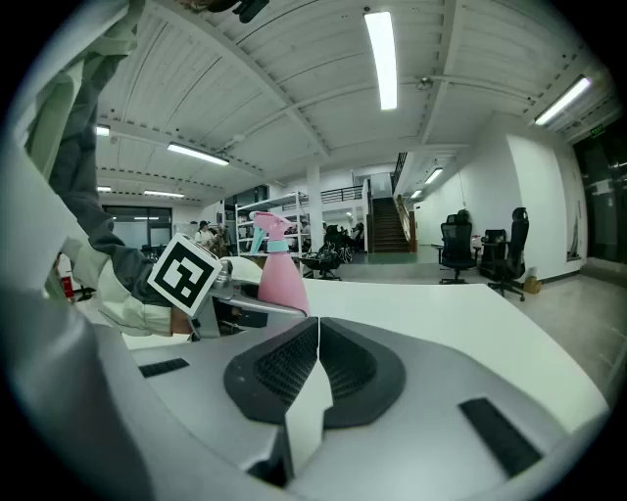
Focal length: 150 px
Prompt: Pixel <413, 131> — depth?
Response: 1.98 m

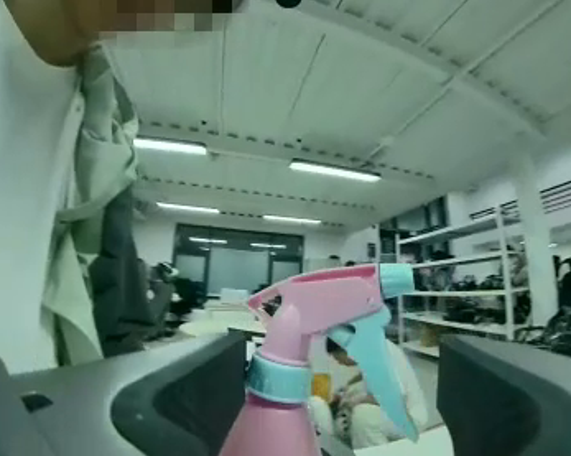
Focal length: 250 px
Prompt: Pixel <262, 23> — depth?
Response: 1.46 m

